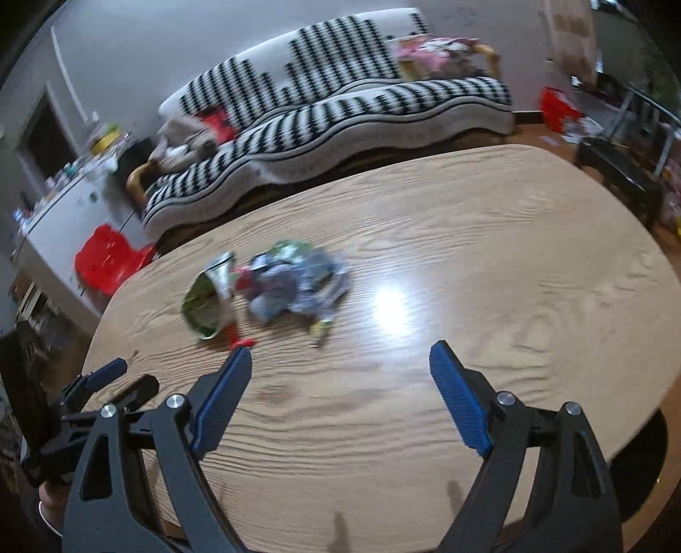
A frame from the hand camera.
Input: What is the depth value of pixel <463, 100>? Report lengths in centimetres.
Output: ~69cm
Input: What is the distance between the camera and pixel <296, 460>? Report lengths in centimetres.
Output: ~18cm
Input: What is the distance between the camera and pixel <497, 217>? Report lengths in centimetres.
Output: ~29cm
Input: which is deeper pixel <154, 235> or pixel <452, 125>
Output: pixel <154, 235>
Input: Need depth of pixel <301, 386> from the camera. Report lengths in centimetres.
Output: ~23cm
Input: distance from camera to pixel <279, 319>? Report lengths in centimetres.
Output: ~29cm
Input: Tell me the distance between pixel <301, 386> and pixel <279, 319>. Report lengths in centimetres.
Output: ~9cm
